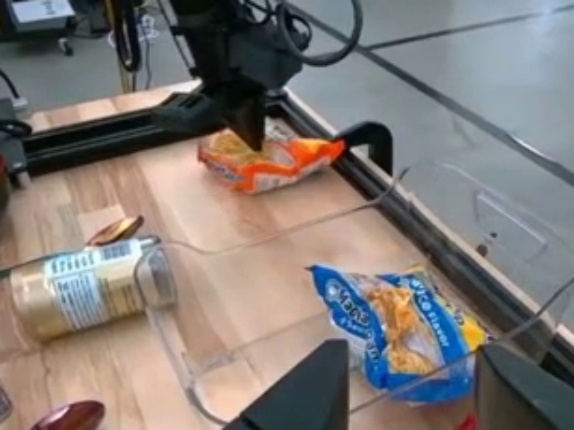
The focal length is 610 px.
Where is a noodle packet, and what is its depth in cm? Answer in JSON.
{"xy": [414, 337], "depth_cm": 40.3}
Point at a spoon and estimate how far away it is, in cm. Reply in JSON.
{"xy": [68, 423], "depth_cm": 38.7}
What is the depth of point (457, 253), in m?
0.539
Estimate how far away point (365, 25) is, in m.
3.719
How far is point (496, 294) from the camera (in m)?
0.495
